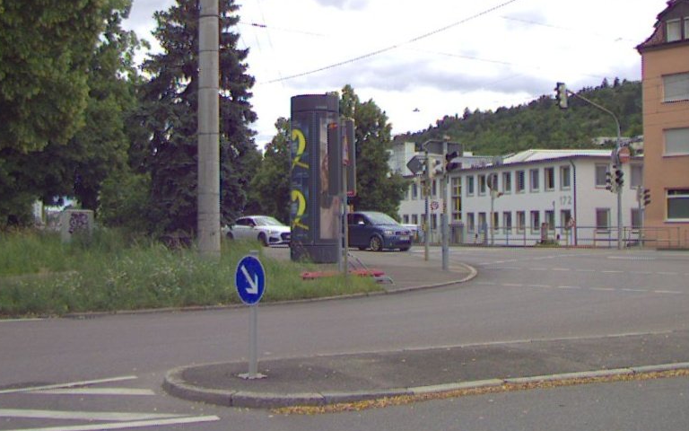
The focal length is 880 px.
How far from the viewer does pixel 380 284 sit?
60.2ft

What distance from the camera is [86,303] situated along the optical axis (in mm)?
15336

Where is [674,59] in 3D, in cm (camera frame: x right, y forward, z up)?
(1944, 5481, 896)

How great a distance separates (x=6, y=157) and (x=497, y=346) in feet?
99.2

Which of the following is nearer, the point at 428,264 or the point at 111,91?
the point at 428,264

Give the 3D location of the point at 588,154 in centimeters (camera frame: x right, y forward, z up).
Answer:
(1855, 7043, 453)

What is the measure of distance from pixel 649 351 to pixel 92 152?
31.6m

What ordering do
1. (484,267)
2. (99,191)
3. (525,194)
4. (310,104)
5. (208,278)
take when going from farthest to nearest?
(525,194), (99,191), (310,104), (484,267), (208,278)

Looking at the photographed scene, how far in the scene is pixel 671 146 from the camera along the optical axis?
55157mm

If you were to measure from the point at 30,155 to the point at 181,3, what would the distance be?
9.42m

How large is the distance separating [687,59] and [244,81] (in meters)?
33.0

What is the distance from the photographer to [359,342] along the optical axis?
10051 mm

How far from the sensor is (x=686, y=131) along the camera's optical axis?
179ft

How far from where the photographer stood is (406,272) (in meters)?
20.7

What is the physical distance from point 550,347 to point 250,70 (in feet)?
82.4

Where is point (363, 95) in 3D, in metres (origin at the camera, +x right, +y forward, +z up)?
(1.49, 77.13, 10.05)

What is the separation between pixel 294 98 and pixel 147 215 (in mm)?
8558

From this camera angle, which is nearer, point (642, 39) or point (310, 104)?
point (310, 104)

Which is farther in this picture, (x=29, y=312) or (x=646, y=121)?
(x=646, y=121)

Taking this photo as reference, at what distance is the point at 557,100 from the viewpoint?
34251 millimetres

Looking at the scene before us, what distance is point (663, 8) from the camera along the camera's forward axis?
55.3m

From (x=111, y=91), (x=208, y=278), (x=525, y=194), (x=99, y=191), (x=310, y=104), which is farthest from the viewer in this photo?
(x=525, y=194)

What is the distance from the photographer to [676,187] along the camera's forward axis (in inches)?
2167
